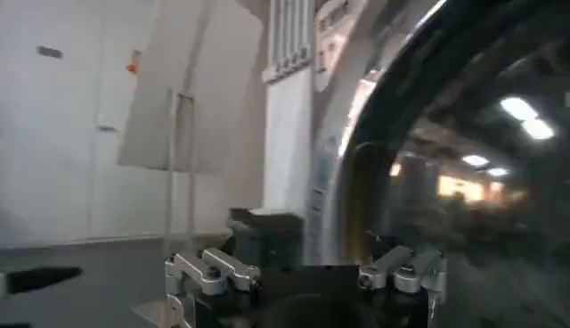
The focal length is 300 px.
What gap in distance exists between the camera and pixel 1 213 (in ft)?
7.245

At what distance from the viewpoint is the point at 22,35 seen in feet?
7.586
